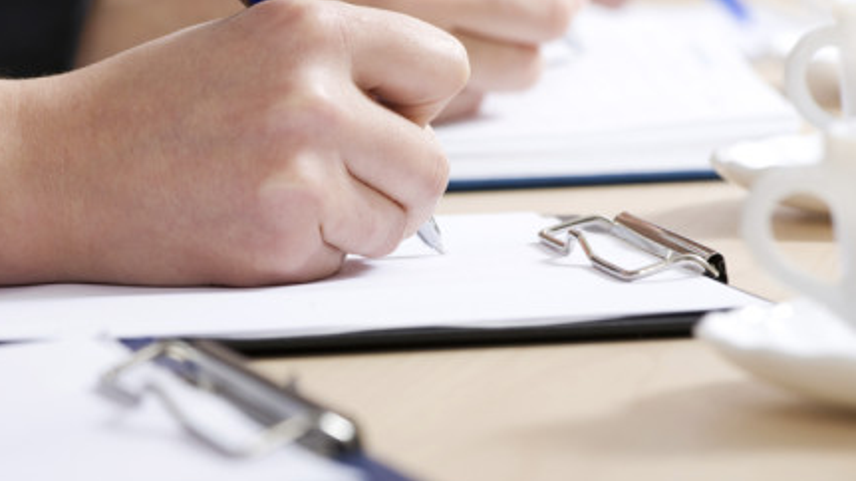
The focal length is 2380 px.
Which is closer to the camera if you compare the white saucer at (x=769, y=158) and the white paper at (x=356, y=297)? The white paper.
